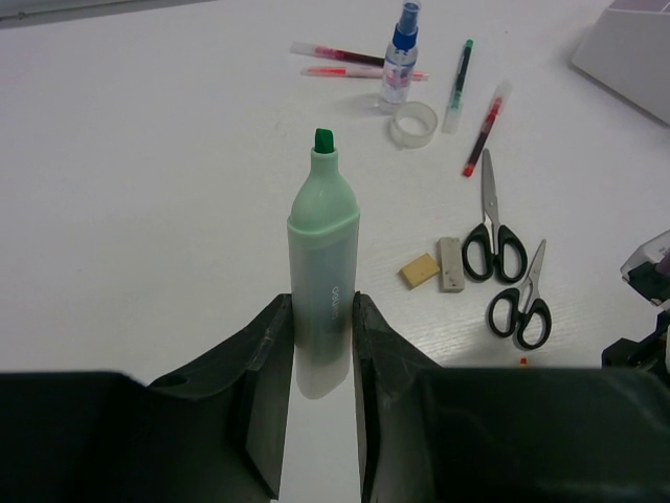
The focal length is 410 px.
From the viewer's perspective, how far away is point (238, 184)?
1.429 feet

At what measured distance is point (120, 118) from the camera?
1.524 feet

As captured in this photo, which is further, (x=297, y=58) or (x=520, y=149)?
(x=297, y=58)

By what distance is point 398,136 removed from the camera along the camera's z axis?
17.76 inches

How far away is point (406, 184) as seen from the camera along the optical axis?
438 millimetres

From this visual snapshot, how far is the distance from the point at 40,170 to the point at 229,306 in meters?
0.267

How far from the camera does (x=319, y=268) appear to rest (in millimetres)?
121

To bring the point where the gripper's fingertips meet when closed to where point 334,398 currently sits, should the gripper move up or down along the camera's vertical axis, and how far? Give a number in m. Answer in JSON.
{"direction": "down", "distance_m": 0.110}

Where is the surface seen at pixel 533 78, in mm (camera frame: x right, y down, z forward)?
(237, -216, 491)

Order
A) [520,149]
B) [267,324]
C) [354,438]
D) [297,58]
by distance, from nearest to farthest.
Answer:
[267,324] → [354,438] → [520,149] → [297,58]

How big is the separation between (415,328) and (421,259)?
0.218 feet

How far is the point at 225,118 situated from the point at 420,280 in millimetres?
284

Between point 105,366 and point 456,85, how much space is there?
477mm

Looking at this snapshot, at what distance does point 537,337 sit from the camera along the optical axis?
0.381 metres

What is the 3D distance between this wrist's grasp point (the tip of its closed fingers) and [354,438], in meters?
0.246

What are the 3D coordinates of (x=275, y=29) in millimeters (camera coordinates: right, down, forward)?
(-79, -287, 514)

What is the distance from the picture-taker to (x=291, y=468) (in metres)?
0.335

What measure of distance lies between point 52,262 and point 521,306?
0.464 meters

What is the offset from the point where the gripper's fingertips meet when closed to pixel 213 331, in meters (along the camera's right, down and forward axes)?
(-0.111, 0.054, 0.232)

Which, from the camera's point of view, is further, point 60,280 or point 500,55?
point 500,55

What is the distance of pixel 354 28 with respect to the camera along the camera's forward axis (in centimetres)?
51.6

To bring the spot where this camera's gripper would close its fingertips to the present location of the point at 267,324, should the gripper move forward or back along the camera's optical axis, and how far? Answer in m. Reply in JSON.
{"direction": "back", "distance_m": 0.038}

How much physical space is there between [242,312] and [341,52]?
0.334 meters

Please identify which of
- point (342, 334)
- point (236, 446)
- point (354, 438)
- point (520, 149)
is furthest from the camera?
point (520, 149)

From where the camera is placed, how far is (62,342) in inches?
14.81

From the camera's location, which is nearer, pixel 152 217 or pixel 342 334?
pixel 342 334

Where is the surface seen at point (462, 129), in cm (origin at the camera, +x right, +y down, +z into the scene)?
(14.1, -14.4, 46.4)
